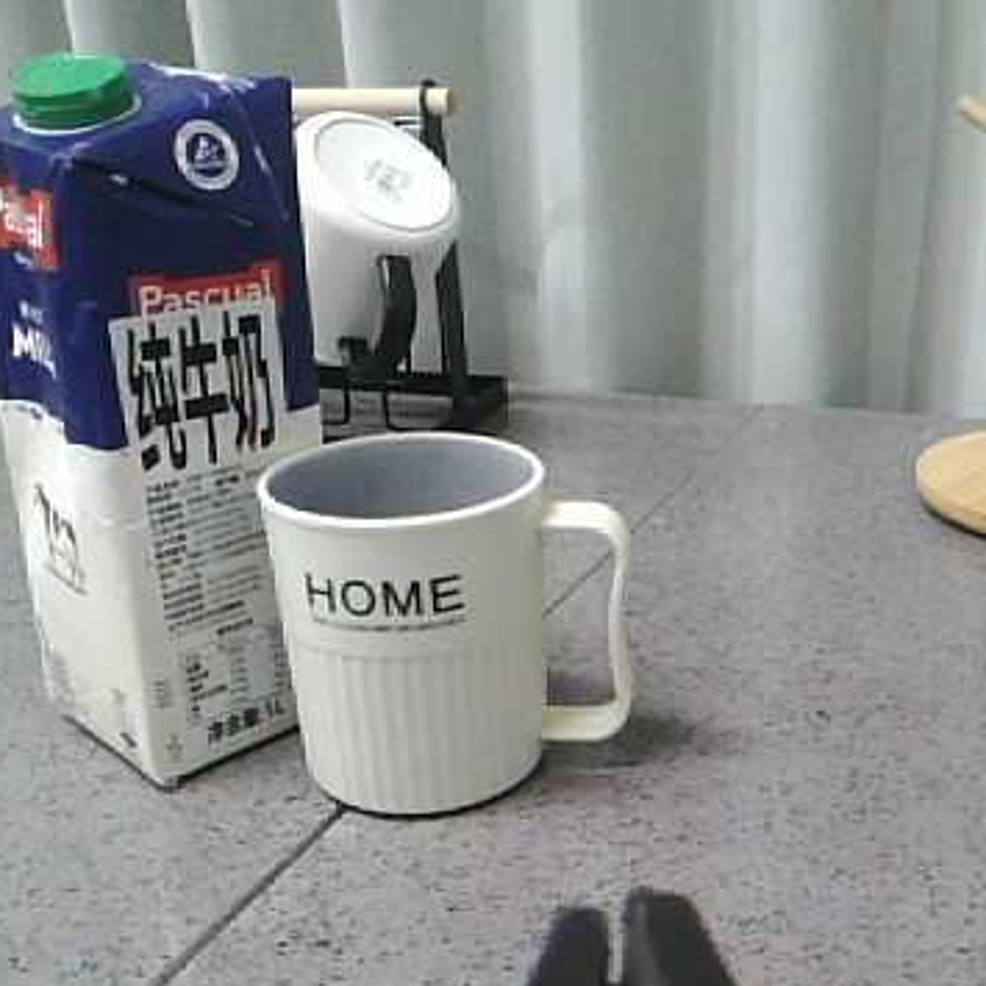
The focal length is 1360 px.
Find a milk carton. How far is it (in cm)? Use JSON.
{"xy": [134, 187], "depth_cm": 35.7}
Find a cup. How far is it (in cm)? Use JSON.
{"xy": [404, 540], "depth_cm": 36.6}
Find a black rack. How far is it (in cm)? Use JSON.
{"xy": [459, 401], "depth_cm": 75.0}
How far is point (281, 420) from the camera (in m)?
0.412
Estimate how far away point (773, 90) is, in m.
0.729
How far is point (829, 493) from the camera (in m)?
0.655
